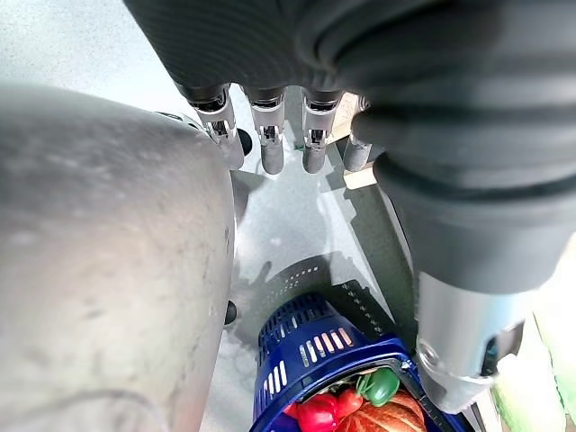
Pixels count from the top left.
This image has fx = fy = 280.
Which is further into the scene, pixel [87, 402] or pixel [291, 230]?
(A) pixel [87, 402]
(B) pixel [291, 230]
(B)
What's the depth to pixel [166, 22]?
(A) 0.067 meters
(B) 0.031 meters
(A)
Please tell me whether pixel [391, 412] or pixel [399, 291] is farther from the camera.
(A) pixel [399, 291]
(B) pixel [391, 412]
(A)
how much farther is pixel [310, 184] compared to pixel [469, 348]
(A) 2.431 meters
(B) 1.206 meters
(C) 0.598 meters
(C)
